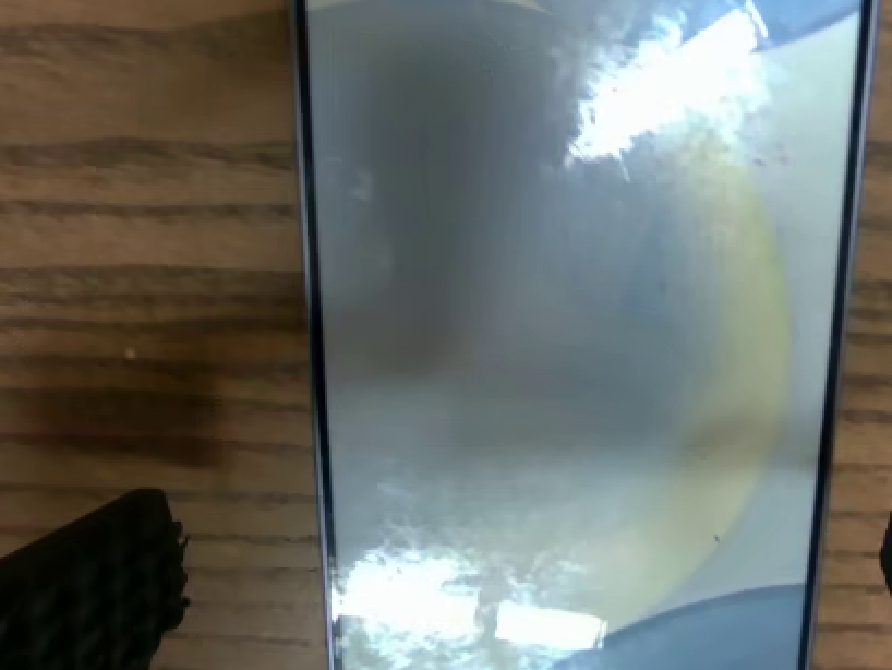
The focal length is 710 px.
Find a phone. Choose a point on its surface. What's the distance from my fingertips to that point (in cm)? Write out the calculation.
Where the fingertips would meet: at (511, 531), depth ≈ 9.5 cm
Phone: at (583, 51), depth ≈ 9.2 cm
Ahead = object depth - fingertip depth = 9.2 - 9.5 = -0.3 cm
Right of the fingertips ≈ 0.9 cm
Down from the fingertips ≈ -6.4 cm
Straight-line distance = √(ahead² + right² + down²) = √((-0.3)² + 0.9² + (-6.4)²) = 6.5 cm
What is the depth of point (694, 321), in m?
0.102
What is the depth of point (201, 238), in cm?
10.1
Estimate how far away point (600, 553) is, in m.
0.109
